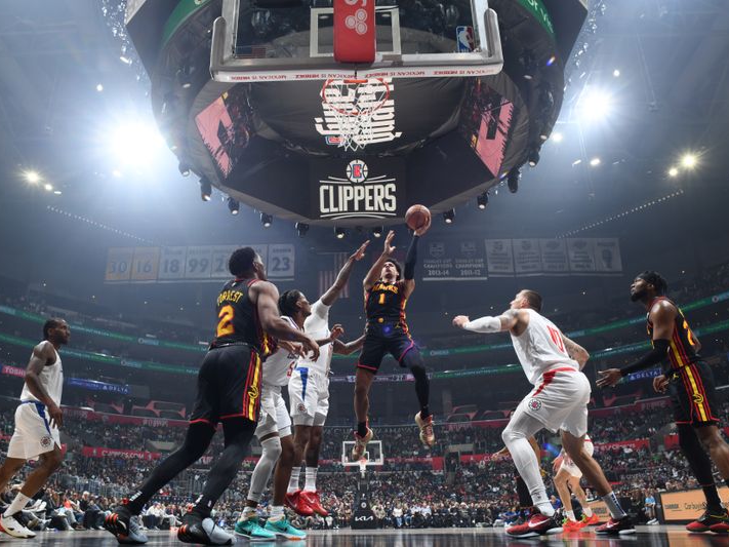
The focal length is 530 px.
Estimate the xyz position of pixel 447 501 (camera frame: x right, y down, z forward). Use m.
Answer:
(4.02, 11.05, 25.81)

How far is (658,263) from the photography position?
3420 cm

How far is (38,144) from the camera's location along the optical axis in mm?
22991

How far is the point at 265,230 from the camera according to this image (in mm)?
31904

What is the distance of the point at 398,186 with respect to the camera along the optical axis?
874cm

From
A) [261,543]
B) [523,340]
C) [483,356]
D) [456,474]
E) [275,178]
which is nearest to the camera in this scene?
[261,543]

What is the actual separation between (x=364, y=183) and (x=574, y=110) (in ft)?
53.0

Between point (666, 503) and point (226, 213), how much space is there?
24695 mm

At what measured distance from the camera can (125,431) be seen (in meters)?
31.6

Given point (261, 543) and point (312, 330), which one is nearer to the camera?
point (261, 543)

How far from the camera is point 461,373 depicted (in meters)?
35.6

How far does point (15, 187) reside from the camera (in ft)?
86.8

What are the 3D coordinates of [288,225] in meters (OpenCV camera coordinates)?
(-4.42, -2.80, 30.65)

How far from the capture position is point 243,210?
1149 inches

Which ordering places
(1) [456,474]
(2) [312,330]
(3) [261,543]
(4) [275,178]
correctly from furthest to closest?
1. (1) [456,474]
2. (4) [275,178]
3. (2) [312,330]
4. (3) [261,543]

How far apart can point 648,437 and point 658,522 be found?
16218mm

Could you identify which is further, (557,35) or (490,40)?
(557,35)

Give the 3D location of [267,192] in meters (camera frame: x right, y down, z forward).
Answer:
(-1.61, -1.33, 8.67)

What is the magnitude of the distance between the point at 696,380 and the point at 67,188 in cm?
2898

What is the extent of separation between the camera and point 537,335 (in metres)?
5.19

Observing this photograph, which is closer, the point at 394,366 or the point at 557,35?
the point at 557,35

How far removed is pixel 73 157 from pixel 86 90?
5366 mm

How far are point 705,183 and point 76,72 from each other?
95.6 feet
